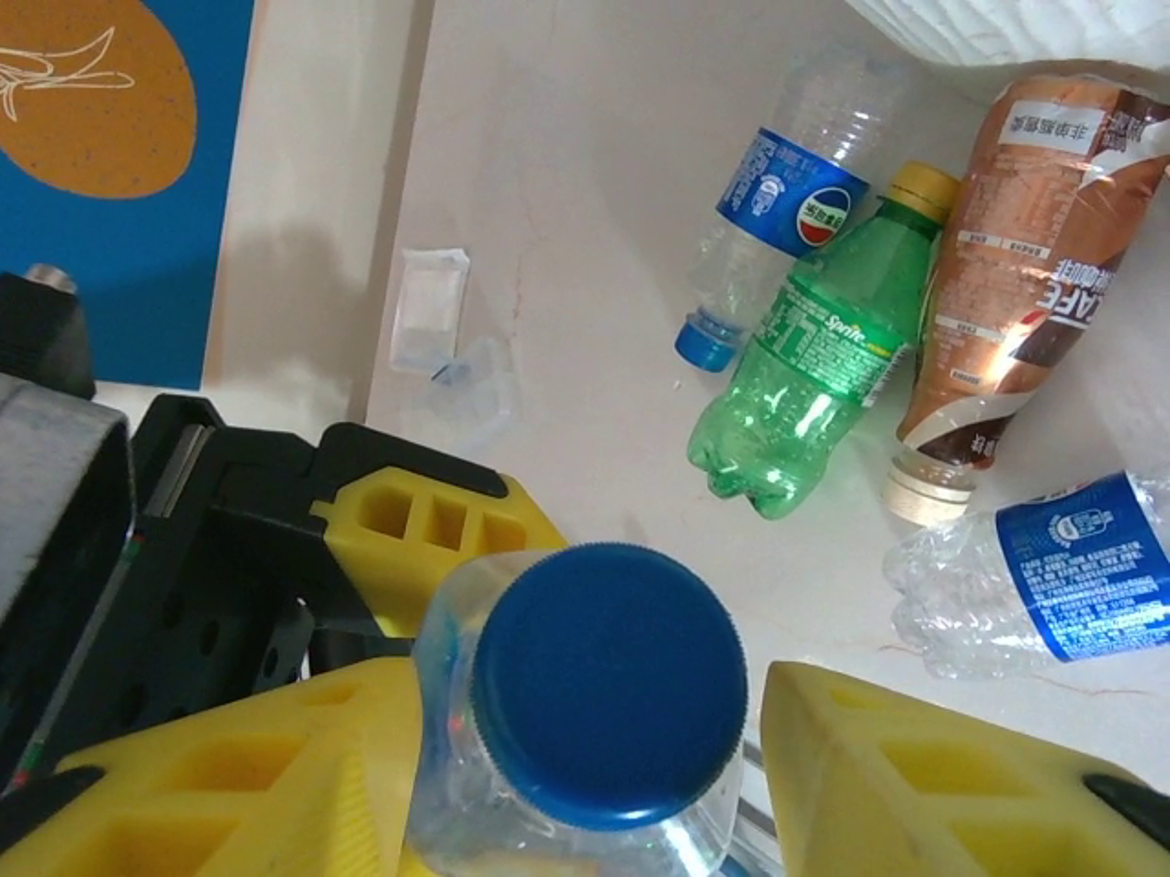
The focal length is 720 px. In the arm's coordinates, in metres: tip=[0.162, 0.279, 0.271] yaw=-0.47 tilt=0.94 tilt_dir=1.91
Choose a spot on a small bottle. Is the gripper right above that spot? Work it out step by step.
Small bottle: pixel (1033, 585)
Spot straight below the gripper: (1021, 597)
Gap right in the picture ≈ 0.004 m
Gap up in the picture ≈ 0.004 m
Picture right, in the arm's axes = (cos(yaw), sin(yaw)) = (cos(-0.47), sin(-0.47)) = (0.892, -0.453)
Picture up, in the arm's axes = (-sin(yaw), cos(yaw)) = (0.453, 0.892)
Move = gap right × picture right + gap up × picture up = 0.004 × (0.892, -0.453) + 0.004 × (0.453, 0.892) = (0.005, 0.002) m
Goal = tip + move = (0.162, 0.279) + (0.005, 0.002) = (0.167, 0.281) m
Distance to move = √(0.005² + 0.002²) = 0.005 m
Lined up (within 0.02 m)? 0.005 < 0.02, so yes
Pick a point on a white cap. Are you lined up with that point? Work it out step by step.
White cap: pixel (927, 503)
Spot straight below the gripper: (1021, 597)
Gap right in the picture ≈ -0.038 m
Gap up in the picture ≈ 0.032 m
Picture right, in the arm's axes = (cos(yaw), sin(yaw)) = (cos(-0.47), sin(-0.47)) = (0.892, -0.453)
Picture up, in the arm's axes = (-sin(yaw), cos(yaw)) = (0.453, 0.892)
Move = gap right × picture right + gap up × picture up = -0.038 × (0.892, -0.453) + 0.032 × (0.453, 0.892) = (-0.019, 0.046) m
Goal = tip + move = (0.162, 0.279) + (-0.019, 0.046) = (0.143, 0.325) m
Distance to move = √((-0.019)² + 0.046²) = 0.050 m
Lined up (within 0.02 m)? 0.050 ≥ 0.02, so no
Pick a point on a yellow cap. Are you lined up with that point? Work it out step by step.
Yellow cap: pixel (920, 187)
Spot straight below the gripper: (1021, 597)
Gap right in the picture ≈ -0.029 m
Gap up in the picture ≈ 0.157 m
Picture right, in the arm's axes = (cos(yaw), sin(yaw)) = (cos(-0.47), sin(-0.47)) = (0.892, -0.453)
Picture up, in the arm's axes = (-sin(yaw), cos(yaw)) = (0.453, 0.892)
Move = gap right × picture right + gap up × picture up = -0.029 × (0.892, -0.453) + 0.157 × (0.453, 0.892) = (0.045, 0.153) m
Goal = tip + move = (0.162, 0.279) + (0.045, 0.153) = (0.207, 0.432) m
Distance to move = √(0.045² + 0.153²) = 0.159 m
Lined up (within 0.02 m)? 0.159 ≥ 0.02, so no
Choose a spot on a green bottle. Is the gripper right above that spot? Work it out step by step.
Green bottle: pixel (838, 327)
Spot straight below the gripper: (1021, 597)
Gap right in the picture ≈ -0.060 m
Gap up in the picture ≈ 0.102 m
Picture right, in the arm's axes = (cos(yaw), sin(yaw)) = (cos(-0.47), sin(-0.47)) = (0.892, -0.453)
Picture up, in the arm's axes = (-sin(yaw), cos(yaw)) = (0.453, 0.892)
Move = gap right × picture right + gap up × picture up = -0.060 × (0.892, -0.453) + 0.102 × (0.453, 0.892) = (-0.007, 0.118) m
Goal = tip + move = (0.162, 0.279) + (-0.007, 0.118) = (0.155, 0.397) m
Distance to move = √((-0.007)² + 0.118²) = 0.118 m
Lined up (within 0.02 m)? 0.118 ≥ 0.02, so no
